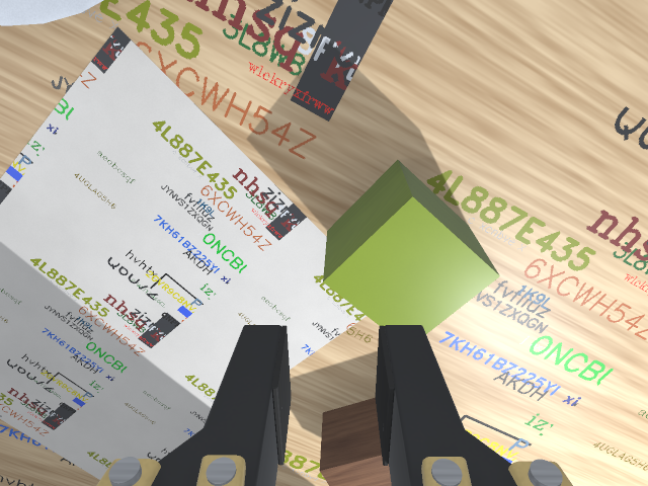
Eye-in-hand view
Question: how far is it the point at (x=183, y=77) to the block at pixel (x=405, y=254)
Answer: 142 millimeters

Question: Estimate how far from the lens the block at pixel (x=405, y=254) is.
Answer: 196 millimeters

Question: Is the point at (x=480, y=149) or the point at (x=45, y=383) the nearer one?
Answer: the point at (x=480, y=149)

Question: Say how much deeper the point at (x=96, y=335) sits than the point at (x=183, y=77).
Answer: 77 millimeters

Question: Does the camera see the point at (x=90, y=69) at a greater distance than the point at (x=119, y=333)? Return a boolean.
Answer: false

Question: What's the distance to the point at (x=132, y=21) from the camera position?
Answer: 211 millimeters

